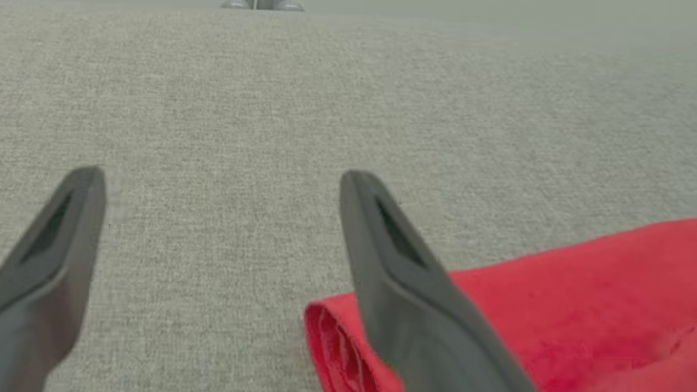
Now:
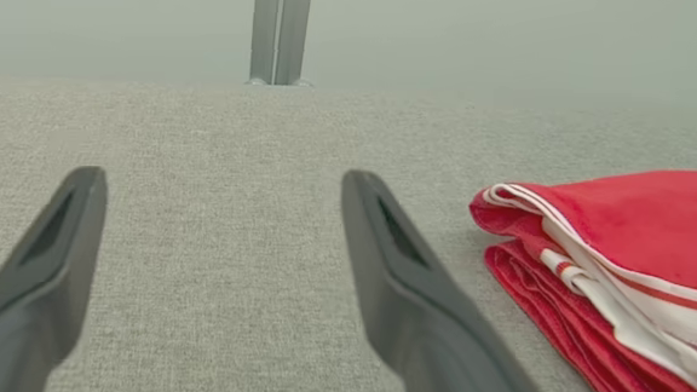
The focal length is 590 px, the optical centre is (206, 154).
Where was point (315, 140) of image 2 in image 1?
[307, 90]
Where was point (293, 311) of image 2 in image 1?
[274, 375]
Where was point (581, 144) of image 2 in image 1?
[649, 98]
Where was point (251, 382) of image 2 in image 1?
out of view
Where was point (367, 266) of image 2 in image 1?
on the gripper
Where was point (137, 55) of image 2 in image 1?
out of view
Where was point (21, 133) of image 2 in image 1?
out of view
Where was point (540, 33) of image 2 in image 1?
out of view
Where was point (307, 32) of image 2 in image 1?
out of view
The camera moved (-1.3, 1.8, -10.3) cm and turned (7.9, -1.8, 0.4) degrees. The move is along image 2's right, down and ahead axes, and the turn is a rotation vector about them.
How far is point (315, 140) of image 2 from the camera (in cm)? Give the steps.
In image 1: (307, 90)
Lens distortion: small
Corrected for the turn = (307, 90) rotated by (-7.9, 1.8, -0.4) degrees = (325, 171)
Parallax in y = 171 − 140 = 31 px
Pixels from centre = 171 − 154 = 17 px
Depth = (focal length × move down − pixels from centre × move ahead) / parallax = (590 × 1.8 − 17 × (-10.3)) / 31 = (1062 − (-175.1)) / 31 = 1237.1 / 31 = 39.9 cm
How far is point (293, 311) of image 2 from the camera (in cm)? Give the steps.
In image 1: (274, 375)
Lens distortion: small
Corrected for the turn = (274, 375) rotated by (-7.9, 1.8, -0.4) degrees = (300, 474)
Parallax in y = 474 − 311 = 163 px
Pixels from centre = 474 − 154 = 320 px
Depth = (focal length × move down − pixels from centre × move ahead) / parallax = (590 × 1.8 − 320 × (-10.3)) / 163 = (1062 − (-3296)) / 163 = 4358 / 163 = 26.7 cm
